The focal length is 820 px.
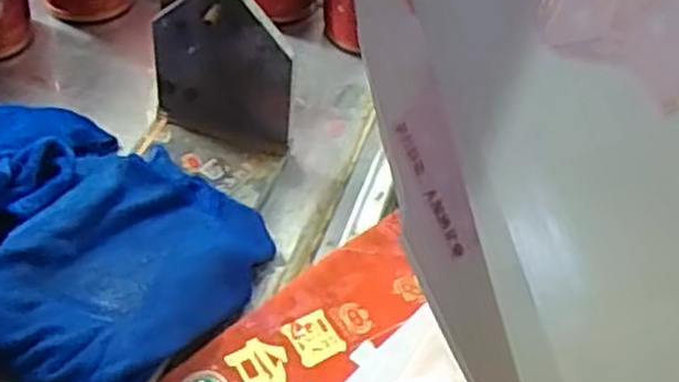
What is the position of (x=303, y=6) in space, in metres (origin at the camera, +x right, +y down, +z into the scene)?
(-0.030, -0.153, 0.677)

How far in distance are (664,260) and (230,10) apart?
35.7cm

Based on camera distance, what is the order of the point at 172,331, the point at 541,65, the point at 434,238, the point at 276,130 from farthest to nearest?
the point at 276,130 > the point at 172,331 > the point at 434,238 > the point at 541,65

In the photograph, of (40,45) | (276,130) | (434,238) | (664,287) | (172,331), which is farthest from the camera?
(40,45)

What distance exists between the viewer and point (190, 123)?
575 millimetres

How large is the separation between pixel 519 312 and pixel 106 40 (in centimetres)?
50.1

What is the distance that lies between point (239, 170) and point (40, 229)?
14.1 cm

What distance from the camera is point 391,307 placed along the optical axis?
0.496 meters

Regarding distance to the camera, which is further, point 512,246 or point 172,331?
point 172,331

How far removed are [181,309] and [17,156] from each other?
15.4 centimetres

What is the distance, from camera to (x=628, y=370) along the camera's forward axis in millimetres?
214

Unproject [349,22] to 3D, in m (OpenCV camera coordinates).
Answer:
(0.008, -0.136, 0.660)

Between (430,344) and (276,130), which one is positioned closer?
(430,344)

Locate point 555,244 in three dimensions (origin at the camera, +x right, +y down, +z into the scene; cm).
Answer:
(6.1, 1.5, 23.4)

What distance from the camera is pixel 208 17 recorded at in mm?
497

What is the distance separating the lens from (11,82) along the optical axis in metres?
0.600

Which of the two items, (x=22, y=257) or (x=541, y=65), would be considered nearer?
(x=541, y=65)

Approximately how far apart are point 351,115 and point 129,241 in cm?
21.7

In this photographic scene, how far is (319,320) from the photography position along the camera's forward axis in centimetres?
48.5

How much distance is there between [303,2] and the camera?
0.675m

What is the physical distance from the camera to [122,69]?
0.632 m

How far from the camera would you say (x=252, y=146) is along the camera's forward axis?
572 mm

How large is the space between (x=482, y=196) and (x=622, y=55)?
59 millimetres
